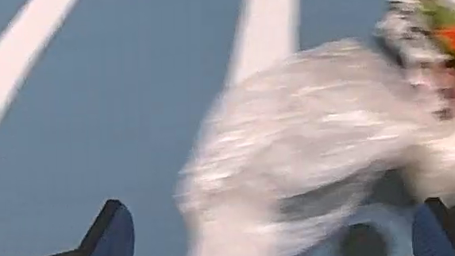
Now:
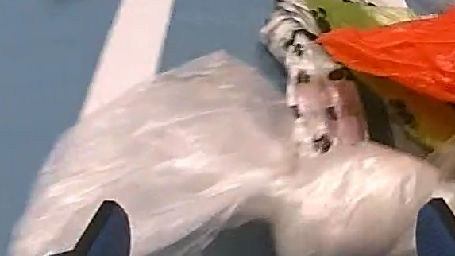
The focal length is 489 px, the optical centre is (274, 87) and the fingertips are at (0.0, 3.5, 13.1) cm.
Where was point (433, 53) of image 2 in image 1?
out of view
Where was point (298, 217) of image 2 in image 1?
[439, 163]
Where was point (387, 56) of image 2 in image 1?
out of view
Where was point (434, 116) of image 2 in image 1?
out of view
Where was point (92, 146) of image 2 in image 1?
[255, 103]
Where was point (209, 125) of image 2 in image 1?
[357, 91]
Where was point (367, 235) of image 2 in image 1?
out of view
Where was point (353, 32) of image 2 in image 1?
out of view
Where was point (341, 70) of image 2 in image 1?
[454, 60]
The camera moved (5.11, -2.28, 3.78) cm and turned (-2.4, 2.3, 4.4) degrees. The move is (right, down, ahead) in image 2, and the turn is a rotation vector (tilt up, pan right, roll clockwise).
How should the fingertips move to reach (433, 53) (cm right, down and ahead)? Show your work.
Match in image 1: out of view, so can't triangulate
Depth by eye ~ 17.8 cm
Right of the camera ~ 6.1 cm
Down from the camera ~ -1.3 cm
Offset = (right, down, depth) - fingertips = (6.1, -1.3, 17.8) - (0.0, 3.5, 13.1) = (6.1, -4.8, 4.7) cm
Between the fingers? no
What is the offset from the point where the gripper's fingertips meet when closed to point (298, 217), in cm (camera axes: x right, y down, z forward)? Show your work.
Match in image 1: (439, 163)
Lens distortion: too large to triangulate
Depth by eye ~ 14.3 cm
Right of the camera = (x - centre x) * depth / focal length = (298 - 274) * 14.3 / 489 = 0.7 cm
Down from the camera = (y - centre y) * depth / focal length = (217 - 87) * 14.3 / 489 = 3.8 cm
Offset = (right, down, depth) - fingertips = (0.7, 3.8, 14.3) - (0.0, 3.5, 13.1) = (0.7, 0.3, 1.2) cm
Between the fingers? maybe
